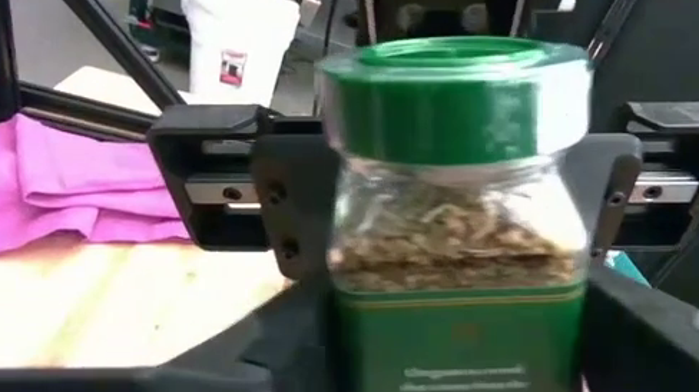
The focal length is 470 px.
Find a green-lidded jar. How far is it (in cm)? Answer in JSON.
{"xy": [457, 112], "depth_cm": 6.6}
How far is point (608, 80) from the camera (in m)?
1.144
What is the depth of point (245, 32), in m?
1.995
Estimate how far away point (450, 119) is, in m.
0.067
